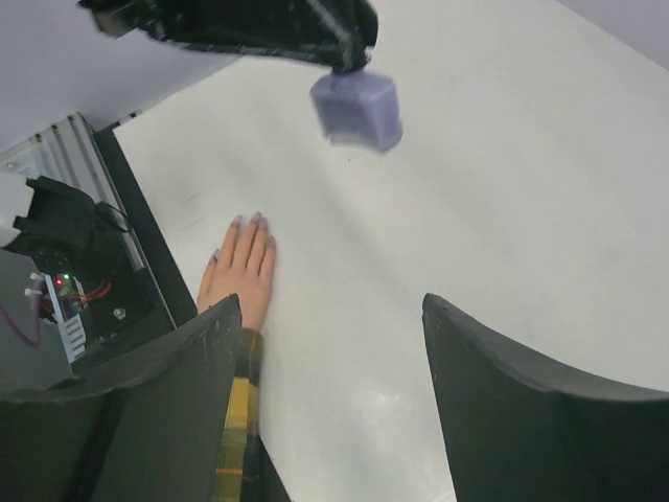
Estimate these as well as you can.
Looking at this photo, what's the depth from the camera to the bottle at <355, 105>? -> 6.8 in.
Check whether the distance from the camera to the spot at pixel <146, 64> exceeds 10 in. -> Yes.
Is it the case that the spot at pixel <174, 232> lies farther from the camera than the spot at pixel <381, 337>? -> Yes.
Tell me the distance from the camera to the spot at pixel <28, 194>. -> 15.8 in.
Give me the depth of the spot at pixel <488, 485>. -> 3.5 in.
